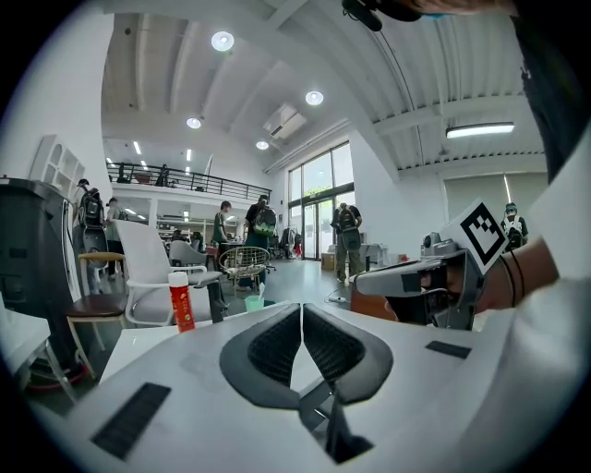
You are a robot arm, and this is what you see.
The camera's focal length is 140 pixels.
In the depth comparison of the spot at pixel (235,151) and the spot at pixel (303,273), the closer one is the spot at pixel (303,273).
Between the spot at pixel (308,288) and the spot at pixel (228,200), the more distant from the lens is the spot at pixel (228,200).
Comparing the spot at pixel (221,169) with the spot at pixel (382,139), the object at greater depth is the spot at pixel (221,169).
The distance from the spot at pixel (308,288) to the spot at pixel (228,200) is five hundred six centimetres.
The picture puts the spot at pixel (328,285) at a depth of two hundred forty centimetres.
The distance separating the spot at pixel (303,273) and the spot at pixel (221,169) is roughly five hundred fifty-eight centimetres.
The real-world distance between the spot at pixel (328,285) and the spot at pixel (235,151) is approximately six hundred sixty-seven centimetres.
